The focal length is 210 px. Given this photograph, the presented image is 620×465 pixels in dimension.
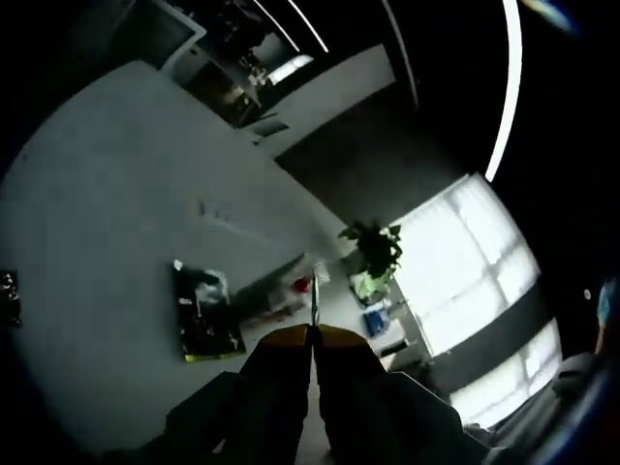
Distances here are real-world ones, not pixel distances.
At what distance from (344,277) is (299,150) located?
3.038 m

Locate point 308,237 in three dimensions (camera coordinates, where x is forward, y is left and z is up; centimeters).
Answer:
(86.5, 2.2, -2.3)

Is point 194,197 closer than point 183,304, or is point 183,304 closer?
point 183,304

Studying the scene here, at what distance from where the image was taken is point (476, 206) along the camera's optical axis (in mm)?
2038

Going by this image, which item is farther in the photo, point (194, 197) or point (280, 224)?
point (280, 224)

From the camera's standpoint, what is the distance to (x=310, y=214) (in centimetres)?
110.2

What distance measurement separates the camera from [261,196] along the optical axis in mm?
685

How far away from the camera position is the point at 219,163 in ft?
1.800

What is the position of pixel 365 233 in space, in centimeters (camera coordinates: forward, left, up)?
(109.7, -28.2, -0.9)

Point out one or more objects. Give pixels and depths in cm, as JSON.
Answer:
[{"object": "potted plant", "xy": [374, 247], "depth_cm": 106.2}, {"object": "bottles", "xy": [286, 292], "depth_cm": 29.8}, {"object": "packet", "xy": [205, 312], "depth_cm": 26.7}]

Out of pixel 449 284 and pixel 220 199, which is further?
pixel 449 284

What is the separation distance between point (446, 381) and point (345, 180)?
3095mm

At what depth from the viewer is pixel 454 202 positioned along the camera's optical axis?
86.46 inches

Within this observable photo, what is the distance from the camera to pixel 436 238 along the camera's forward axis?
7.247 feet

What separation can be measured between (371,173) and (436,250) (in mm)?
1391

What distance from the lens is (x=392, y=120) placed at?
112.69 inches

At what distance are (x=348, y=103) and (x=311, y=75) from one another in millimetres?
682

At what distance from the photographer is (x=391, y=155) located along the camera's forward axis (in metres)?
2.726
